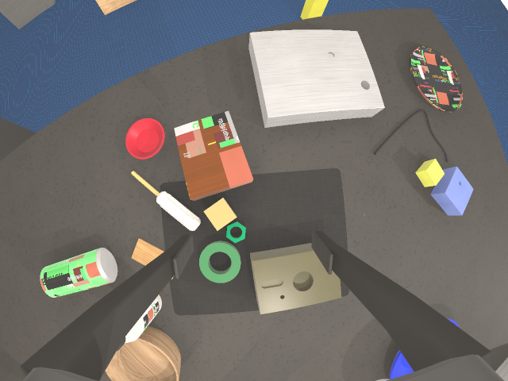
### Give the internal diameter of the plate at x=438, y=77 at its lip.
About 149 mm

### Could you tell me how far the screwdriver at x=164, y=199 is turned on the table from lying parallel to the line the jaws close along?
About 39°

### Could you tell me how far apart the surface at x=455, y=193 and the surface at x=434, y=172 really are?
About 58 mm

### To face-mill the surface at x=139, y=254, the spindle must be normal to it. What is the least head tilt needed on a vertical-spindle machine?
About 0°

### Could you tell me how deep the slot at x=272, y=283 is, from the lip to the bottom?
About 3 mm

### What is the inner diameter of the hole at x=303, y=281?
About 27 mm

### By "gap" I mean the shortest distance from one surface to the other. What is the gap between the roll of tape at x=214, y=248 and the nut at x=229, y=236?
About 6 mm

